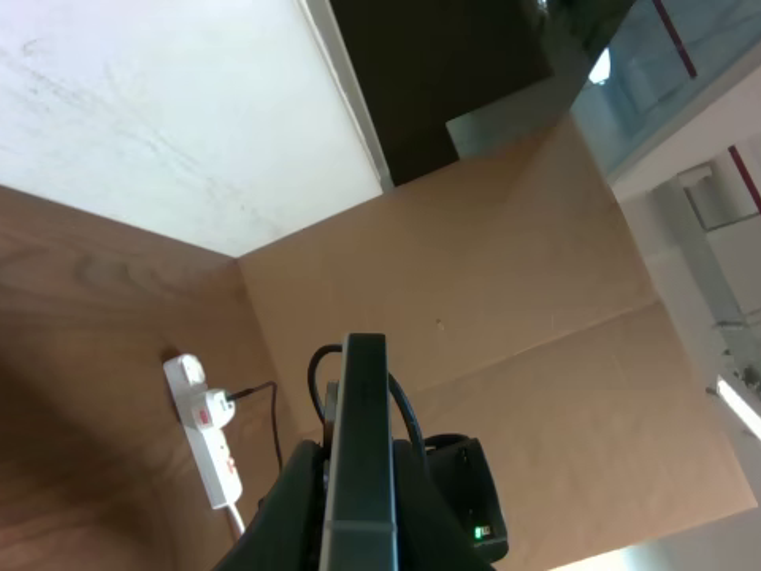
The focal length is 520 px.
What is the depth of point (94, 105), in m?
0.466
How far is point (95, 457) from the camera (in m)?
0.508
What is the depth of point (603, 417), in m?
0.966
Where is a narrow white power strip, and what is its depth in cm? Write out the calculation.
Location: (203, 405)
Opposite edges: (185, 353), (238, 498)
Size in the image = sqrt((238 - 185)^2 + (498 - 353)^2) = 154 px
Real size ≈ 20.9 cm
Distance from the camera = focal length * real size / size in the image = 520 * 20.9 / 154 = 70.6 cm
